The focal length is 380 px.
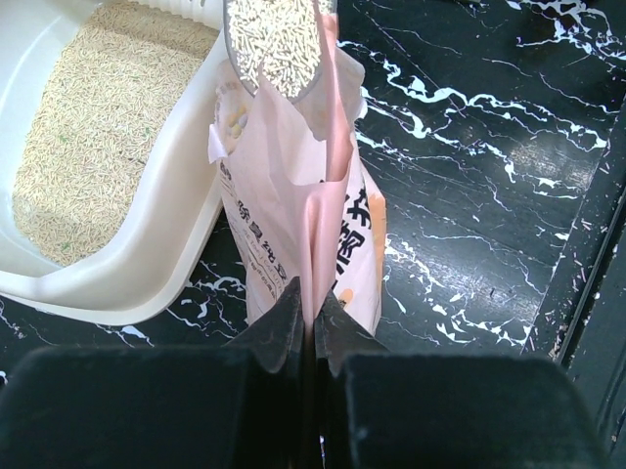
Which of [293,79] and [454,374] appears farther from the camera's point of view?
[293,79]

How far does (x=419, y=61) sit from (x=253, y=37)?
279 millimetres

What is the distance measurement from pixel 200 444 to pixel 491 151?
0.42 metres

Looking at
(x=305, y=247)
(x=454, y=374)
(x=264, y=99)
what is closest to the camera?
(x=454, y=374)

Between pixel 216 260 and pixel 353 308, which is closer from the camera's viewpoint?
pixel 353 308

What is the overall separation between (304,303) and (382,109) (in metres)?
0.34

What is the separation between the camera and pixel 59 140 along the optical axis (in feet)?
1.34

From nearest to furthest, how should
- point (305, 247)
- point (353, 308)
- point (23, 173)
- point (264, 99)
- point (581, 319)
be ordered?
point (305, 247)
point (264, 99)
point (353, 308)
point (581, 319)
point (23, 173)

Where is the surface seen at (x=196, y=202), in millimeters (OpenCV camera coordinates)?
(-96, -29, 309)

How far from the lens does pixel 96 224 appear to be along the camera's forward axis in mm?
389

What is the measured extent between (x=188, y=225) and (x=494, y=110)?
1.079ft

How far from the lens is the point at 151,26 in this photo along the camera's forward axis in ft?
1.40

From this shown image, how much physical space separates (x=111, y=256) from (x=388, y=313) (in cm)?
25.4

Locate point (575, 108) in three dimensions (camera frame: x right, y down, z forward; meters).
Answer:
(0.272, -0.135, 0.393)

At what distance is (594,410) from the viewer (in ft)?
1.17

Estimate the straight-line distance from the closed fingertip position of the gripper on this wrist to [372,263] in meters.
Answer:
0.09

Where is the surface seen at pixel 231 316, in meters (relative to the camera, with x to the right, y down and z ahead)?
(-0.085, 0.080, 0.392)

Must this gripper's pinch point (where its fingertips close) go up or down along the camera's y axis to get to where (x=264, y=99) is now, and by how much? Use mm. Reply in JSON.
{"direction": "up", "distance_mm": 80}

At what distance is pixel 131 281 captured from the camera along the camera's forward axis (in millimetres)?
277

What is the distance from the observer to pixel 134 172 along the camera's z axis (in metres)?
0.39

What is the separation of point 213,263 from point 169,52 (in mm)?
238

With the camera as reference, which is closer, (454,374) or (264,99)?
(454,374)

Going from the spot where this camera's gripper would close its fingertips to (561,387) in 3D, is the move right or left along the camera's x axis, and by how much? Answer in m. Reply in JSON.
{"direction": "right", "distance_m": 0.023}

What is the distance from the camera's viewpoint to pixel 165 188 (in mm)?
269

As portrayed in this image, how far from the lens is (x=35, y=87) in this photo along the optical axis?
0.41 metres

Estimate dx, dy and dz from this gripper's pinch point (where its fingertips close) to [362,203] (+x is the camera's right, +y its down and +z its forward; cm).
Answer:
(2.8, -3.8, 6.3)

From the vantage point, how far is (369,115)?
15.98 inches
